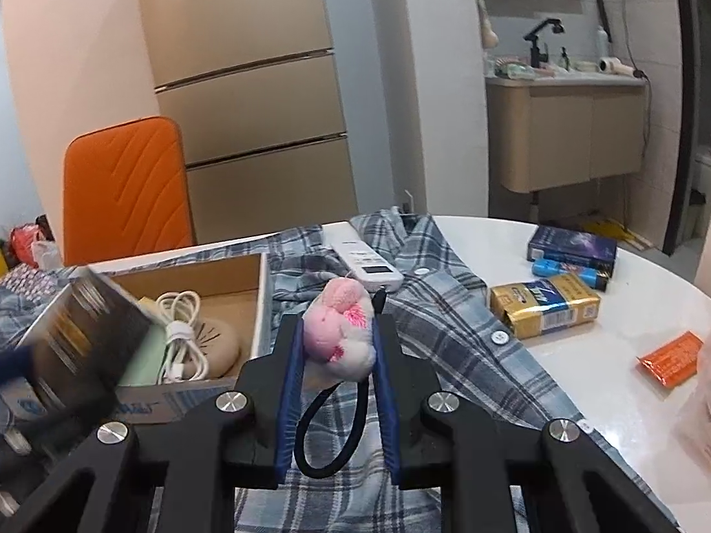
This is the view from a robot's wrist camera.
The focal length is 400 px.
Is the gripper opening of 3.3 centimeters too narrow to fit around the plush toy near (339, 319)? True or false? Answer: False.
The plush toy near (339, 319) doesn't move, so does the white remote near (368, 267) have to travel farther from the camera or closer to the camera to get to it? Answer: closer
